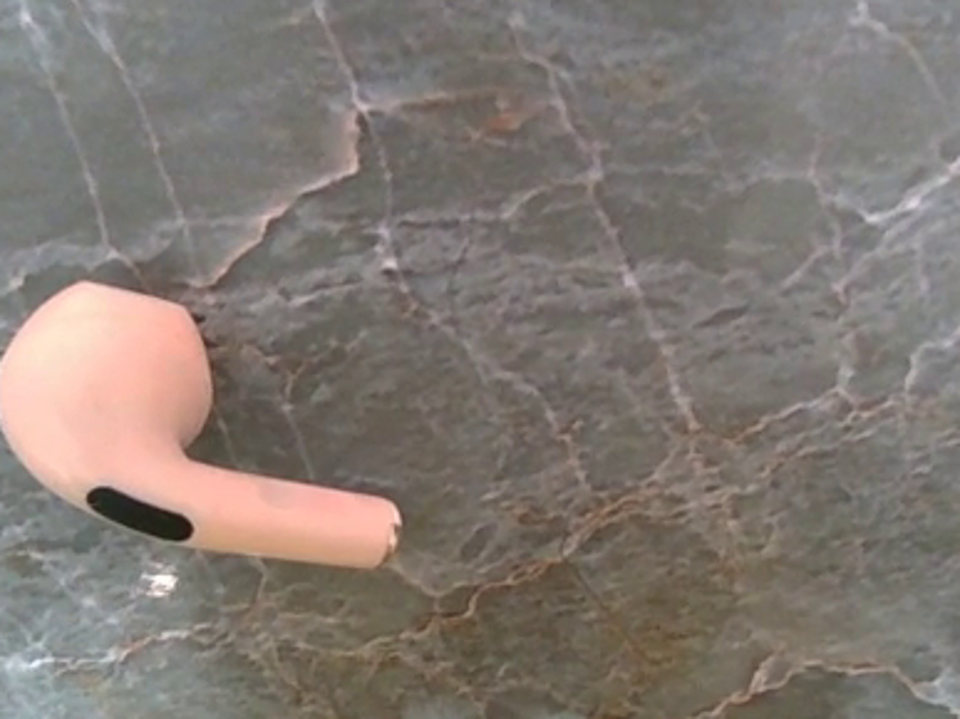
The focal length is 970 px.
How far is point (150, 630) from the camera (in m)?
0.090
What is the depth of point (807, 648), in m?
0.086
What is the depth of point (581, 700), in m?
0.090
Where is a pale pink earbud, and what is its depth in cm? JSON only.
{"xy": [100, 388], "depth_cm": 7.1}
